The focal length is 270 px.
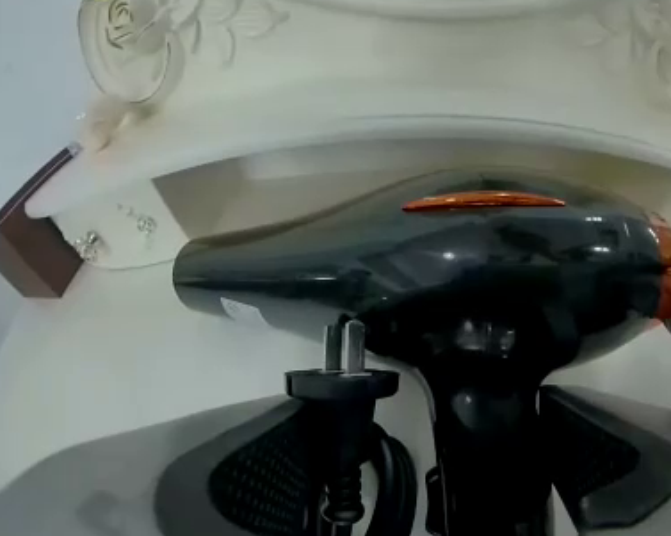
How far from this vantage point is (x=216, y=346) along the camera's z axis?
167 mm

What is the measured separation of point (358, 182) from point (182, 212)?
0.486 feet

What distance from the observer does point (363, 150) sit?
23.6cm

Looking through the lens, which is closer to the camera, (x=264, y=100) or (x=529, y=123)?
(x=529, y=123)

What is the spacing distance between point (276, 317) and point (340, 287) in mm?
38

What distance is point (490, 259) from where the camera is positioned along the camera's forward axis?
2.64 inches

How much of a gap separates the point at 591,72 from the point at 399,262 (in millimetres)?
260

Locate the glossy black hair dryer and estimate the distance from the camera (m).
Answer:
[442,266], 0.073 m

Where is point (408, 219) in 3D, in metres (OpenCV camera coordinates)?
(0.023, -0.015, 0.083)

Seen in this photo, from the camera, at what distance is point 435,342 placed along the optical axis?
0.078m

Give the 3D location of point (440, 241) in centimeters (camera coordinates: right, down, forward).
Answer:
(3.0, -0.8, 7.4)

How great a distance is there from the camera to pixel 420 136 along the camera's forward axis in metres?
0.122

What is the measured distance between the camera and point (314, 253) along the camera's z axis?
99 mm

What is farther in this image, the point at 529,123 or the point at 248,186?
the point at 248,186

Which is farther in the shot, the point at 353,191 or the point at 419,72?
the point at 353,191

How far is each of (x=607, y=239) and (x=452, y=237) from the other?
0.049 meters

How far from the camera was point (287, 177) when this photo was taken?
10.81 inches

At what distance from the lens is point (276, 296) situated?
0.361ft
